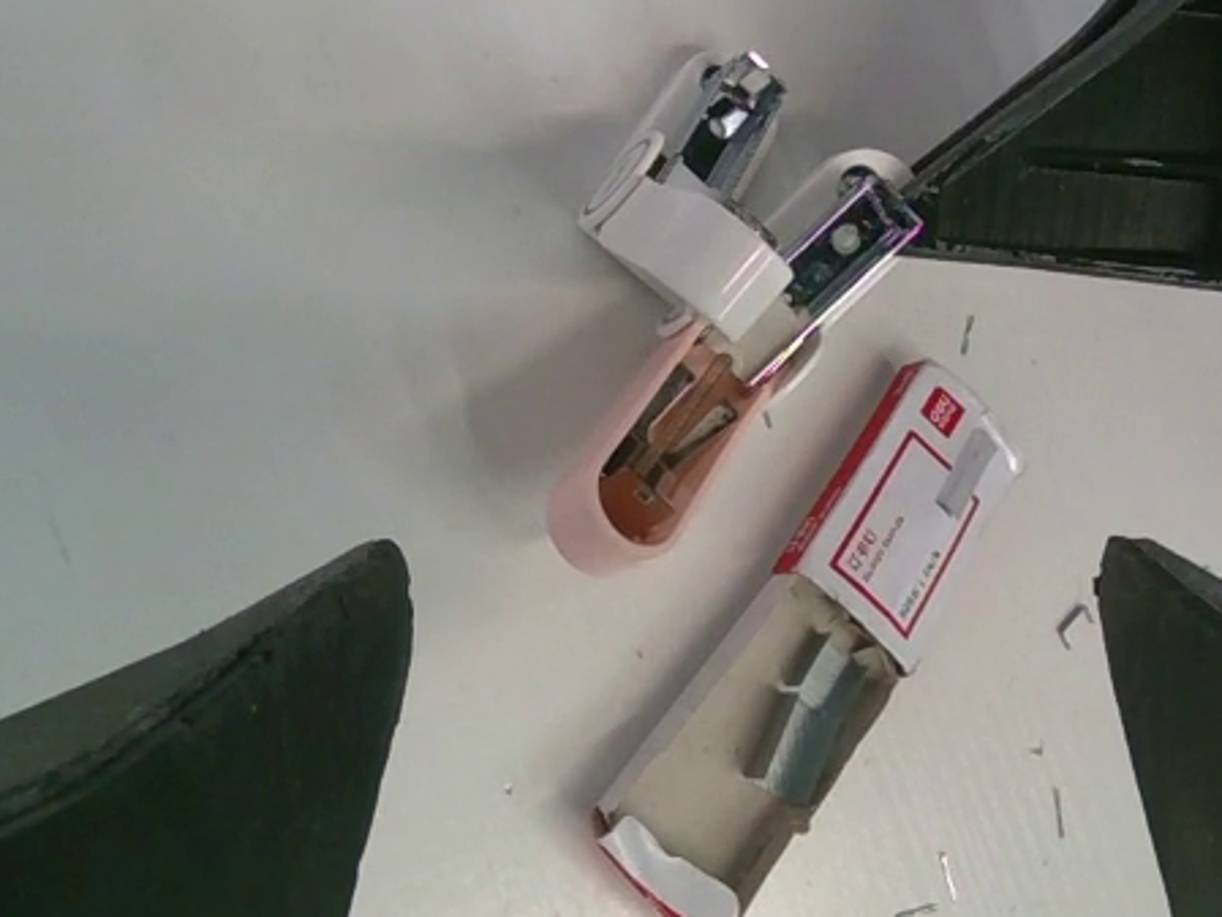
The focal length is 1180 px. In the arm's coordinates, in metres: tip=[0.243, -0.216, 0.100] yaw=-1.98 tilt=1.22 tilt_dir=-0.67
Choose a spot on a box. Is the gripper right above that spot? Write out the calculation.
Box: at (725, 782)
Where the gripper would land: (480, 624)
Error right in the picture ≈ 0.056 m
Error up in the picture ≈ -0.030 m
Picture right, in the arm's axes = (cos(yaw), sin(yaw)) = (cos(-1.98), sin(-1.98)) = (-0.398, -0.917)
Picture up, in the arm's axes = (-sin(yaw), cos(yaw)) = (0.917, -0.398)
Move = error right × picture right + error up × picture up = 0.056 × (-0.398, -0.917) + (-0.030) × (0.917, -0.398) = (-0.050, -0.039) m
Goal = tip + move = (0.243, -0.216) + (-0.050, -0.039) = (0.193, -0.255) m
Distance to move = √((-0.050)² + (-0.039)²) = 0.063 m
Lined up (within 0.02 m)? 0.063 ≥ 0.02, so no
